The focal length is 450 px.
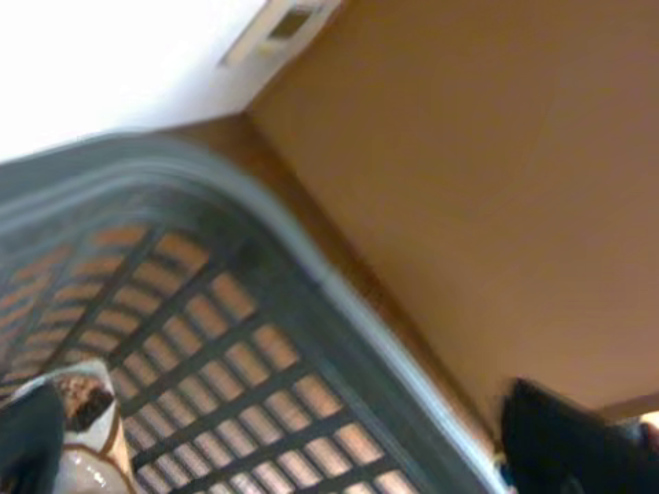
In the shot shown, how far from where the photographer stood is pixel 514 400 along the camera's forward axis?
0.303ft

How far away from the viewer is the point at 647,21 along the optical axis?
0.562 m

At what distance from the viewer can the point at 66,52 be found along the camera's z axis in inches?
14.21

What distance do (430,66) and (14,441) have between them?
711mm

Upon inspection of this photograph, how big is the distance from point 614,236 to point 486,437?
0.449 meters

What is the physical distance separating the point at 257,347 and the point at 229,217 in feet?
0.241

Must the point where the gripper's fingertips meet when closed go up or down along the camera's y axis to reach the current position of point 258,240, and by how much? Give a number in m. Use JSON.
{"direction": "up", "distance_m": 0.037}

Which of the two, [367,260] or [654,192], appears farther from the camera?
[367,260]

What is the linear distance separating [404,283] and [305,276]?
2.156 feet

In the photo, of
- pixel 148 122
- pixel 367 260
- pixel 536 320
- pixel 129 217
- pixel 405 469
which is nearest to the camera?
pixel 129 217

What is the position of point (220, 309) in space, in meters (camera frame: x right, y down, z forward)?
(-0.058, 0.033, 0.231)

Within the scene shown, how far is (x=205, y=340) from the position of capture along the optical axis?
243 mm

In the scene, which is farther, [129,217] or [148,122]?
[148,122]

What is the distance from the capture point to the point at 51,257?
15.7 centimetres

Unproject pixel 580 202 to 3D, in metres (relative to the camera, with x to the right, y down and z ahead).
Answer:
(0.362, -0.065, 0.670)

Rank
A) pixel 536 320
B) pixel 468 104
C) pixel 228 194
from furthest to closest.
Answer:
pixel 536 320
pixel 468 104
pixel 228 194

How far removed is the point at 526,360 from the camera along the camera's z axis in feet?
2.642

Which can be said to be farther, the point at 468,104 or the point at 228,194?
the point at 468,104

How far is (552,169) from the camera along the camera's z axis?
668 millimetres

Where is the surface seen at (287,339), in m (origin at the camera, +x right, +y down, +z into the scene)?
(-0.022, 0.047, 0.227)

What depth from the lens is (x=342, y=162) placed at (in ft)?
2.624

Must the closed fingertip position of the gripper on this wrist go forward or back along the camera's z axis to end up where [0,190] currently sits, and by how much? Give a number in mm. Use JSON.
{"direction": "forward", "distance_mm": 27}

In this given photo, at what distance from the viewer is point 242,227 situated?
20.9 cm

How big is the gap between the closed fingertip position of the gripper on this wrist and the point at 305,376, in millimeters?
142

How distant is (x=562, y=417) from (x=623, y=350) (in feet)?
2.588

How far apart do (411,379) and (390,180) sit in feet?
1.926

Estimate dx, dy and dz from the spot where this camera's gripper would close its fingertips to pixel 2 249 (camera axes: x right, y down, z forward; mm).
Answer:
(-91, -33, 32)
